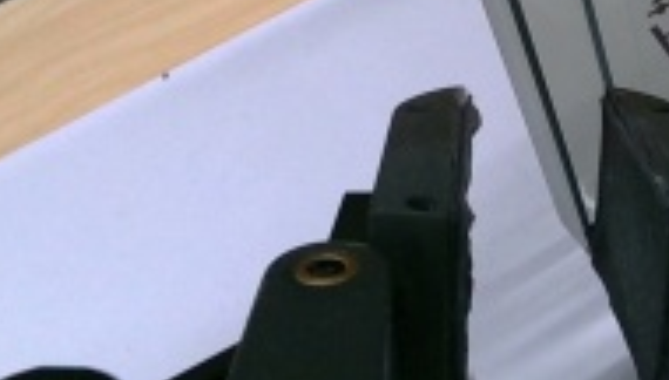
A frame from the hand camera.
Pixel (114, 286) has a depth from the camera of nineteen centimetres.
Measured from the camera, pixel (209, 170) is twenty centimetres away.
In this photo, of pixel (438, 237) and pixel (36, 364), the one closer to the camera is pixel (438, 237).
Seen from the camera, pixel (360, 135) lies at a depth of nineteen centimetres.
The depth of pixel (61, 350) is nineteen centimetres.
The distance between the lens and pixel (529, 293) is fifteen centimetres.
